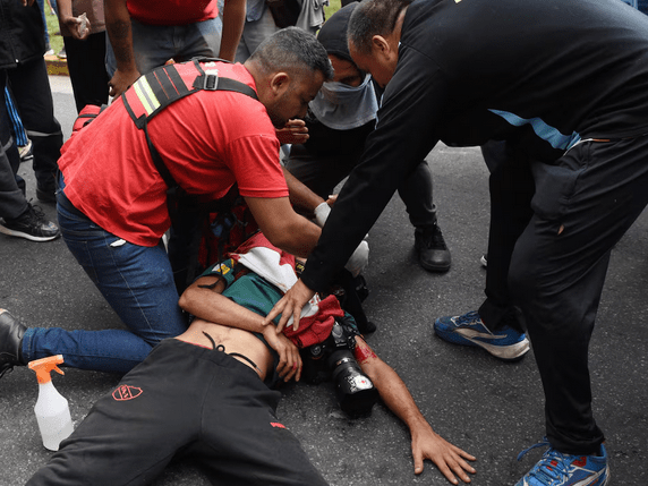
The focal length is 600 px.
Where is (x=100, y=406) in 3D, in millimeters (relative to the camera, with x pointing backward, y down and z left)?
(-1821, 495, 679)

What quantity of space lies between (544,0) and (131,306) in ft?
5.68

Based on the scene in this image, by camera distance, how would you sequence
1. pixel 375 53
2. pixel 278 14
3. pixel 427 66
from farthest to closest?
pixel 278 14 → pixel 375 53 → pixel 427 66

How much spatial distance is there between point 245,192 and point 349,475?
1.00 m

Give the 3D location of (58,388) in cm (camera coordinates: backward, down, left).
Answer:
(-226, 55, 100)

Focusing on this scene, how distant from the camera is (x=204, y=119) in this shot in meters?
2.07

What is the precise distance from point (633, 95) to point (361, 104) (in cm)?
156

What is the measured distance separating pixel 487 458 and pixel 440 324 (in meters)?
0.71

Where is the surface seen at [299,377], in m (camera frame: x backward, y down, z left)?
(-2.27, 0.51, 0.09)

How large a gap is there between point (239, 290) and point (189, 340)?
284 millimetres

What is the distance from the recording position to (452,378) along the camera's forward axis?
7.83ft

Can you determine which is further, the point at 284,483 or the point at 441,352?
the point at 441,352

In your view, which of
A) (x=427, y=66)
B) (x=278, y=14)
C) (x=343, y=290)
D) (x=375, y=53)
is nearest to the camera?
(x=427, y=66)

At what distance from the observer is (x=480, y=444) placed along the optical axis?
2063 millimetres

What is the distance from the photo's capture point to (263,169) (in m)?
2.04

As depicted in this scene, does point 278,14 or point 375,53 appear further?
point 278,14

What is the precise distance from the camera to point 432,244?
10.5 feet

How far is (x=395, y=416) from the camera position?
2187mm

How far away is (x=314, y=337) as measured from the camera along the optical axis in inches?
87.3

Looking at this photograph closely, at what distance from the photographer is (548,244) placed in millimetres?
1689

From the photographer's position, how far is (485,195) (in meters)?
3.88

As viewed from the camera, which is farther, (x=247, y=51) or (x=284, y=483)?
(x=247, y=51)

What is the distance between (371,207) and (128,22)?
1710 mm
